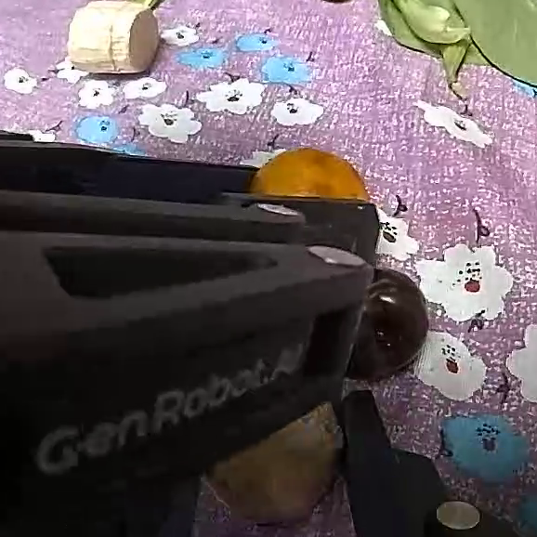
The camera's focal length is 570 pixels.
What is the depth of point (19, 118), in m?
0.228
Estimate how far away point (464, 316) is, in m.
0.142
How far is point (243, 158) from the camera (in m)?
0.191
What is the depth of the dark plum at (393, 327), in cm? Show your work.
Physical size ≈ 2.5 cm
Edge pixels: (379, 380), (407, 276)
Size in the image = sqrt((407 - 379)^2 + (380 - 276)^2) = 108 px
Depth = focal length * physical size / size in the image = 570 * 2.5 / 108 = 13.2 cm
